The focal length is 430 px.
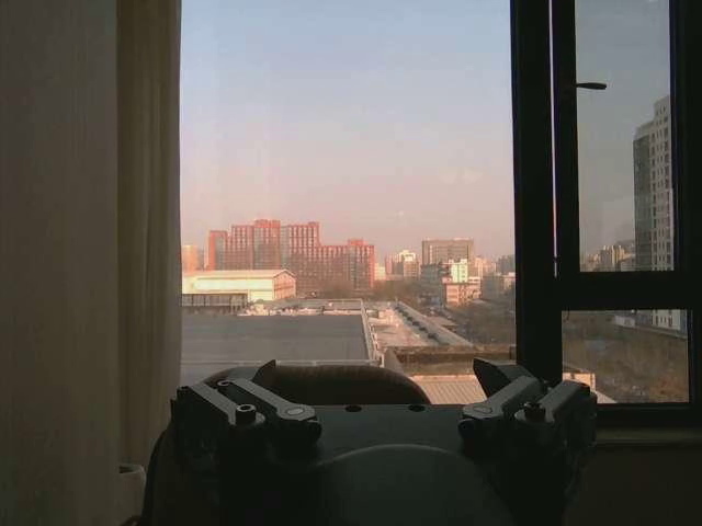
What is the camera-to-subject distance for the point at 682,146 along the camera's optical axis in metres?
1.41

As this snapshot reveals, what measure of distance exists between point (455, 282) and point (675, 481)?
2.414ft

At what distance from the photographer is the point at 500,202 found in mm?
1406

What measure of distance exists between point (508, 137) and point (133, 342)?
4.046ft

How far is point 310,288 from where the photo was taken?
139.5 centimetres

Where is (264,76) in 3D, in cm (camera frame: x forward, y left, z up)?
(134.5, 27.4, 60.2)

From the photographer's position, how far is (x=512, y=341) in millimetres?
1431

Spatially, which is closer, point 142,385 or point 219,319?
point 142,385

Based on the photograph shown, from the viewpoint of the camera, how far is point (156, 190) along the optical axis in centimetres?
95.4

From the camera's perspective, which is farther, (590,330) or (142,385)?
(590,330)

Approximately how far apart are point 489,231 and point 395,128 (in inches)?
17.76

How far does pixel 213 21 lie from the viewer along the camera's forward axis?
1327 mm

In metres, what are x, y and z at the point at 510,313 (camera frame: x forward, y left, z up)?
(1.425, -0.521, -0.150)

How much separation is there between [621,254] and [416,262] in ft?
2.26

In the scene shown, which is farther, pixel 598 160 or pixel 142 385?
pixel 598 160

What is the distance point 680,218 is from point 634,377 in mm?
550

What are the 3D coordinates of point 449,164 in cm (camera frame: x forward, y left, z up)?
(139.1, -31.0, 33.4)

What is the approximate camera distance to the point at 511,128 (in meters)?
1.40

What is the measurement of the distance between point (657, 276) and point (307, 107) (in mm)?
1268

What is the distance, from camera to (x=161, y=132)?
3.165 feet

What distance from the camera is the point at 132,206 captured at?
3.048ft
